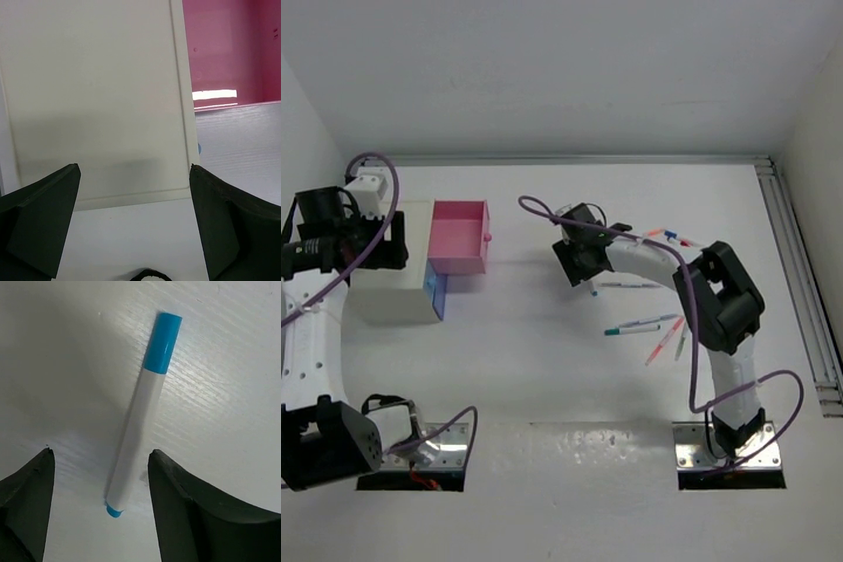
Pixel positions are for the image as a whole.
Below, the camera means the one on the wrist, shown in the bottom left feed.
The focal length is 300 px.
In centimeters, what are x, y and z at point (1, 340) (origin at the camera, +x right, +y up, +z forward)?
(-7.2, 4.2, 14.4)

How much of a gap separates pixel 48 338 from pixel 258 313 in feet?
0.370

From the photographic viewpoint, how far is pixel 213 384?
17.3 centimetres

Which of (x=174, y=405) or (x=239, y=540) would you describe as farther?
(x=174, y=405)

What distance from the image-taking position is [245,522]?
50mm

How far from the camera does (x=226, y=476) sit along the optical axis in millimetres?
195

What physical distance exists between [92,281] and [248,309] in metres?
0.084

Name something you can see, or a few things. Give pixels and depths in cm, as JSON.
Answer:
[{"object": "white marker", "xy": [136, 426], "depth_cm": 17.3}]

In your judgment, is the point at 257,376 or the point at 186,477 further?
the point at 257,376

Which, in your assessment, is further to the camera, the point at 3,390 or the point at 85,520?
the point at 85,520

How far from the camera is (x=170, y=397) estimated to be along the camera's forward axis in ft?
0.561

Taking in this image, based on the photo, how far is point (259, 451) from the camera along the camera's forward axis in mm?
193

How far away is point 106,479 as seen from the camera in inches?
7.17

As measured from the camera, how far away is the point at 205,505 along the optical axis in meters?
0.080

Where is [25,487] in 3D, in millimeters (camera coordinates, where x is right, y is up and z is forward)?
(-36, -21, 91)

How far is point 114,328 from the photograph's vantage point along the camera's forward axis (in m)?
0.153

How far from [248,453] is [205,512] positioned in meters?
0.130

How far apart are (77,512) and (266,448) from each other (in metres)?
0.125
